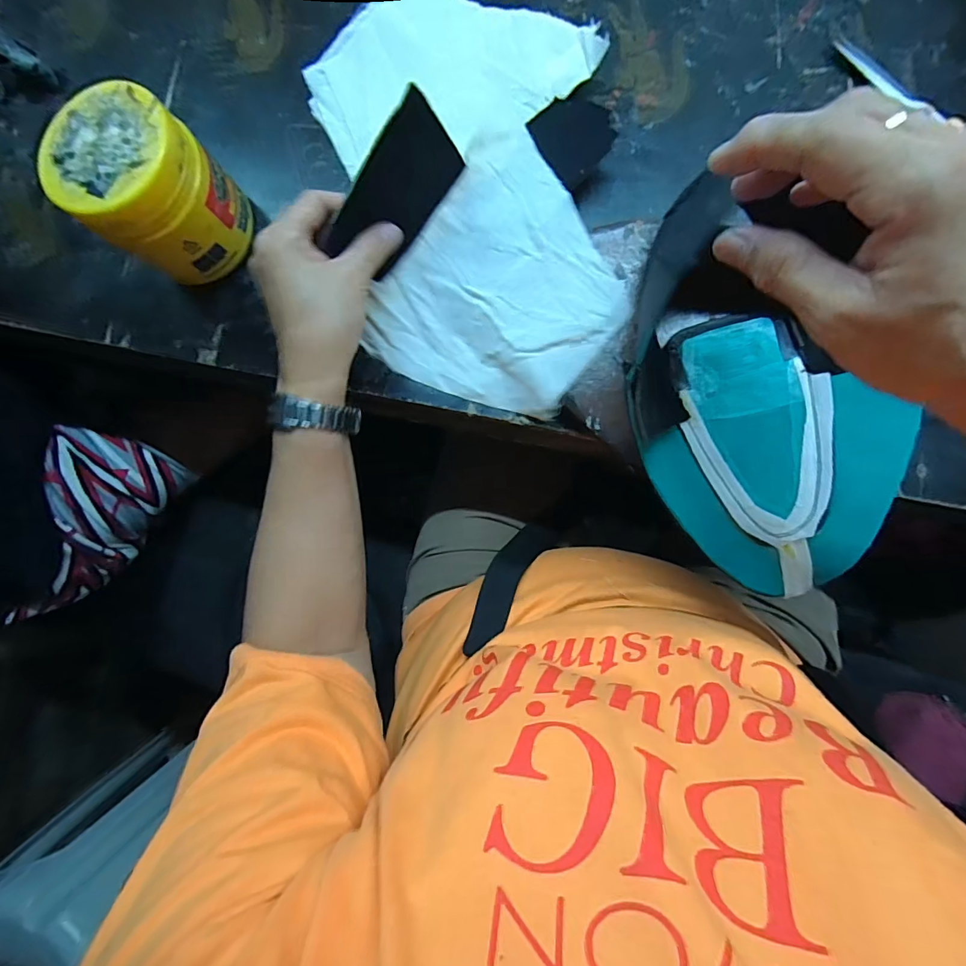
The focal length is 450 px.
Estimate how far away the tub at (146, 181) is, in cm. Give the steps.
Endpoints: (60, 107), (229, 275)
Actual size ~ 17.0 cm
Size in the image = sqrt((229 - 60)**2 + (275 - 107)**2) = 238 px
Distance from the camera = focal length * actual size / size in the image = 450 * 17.0 / 238 = 32.1 cm
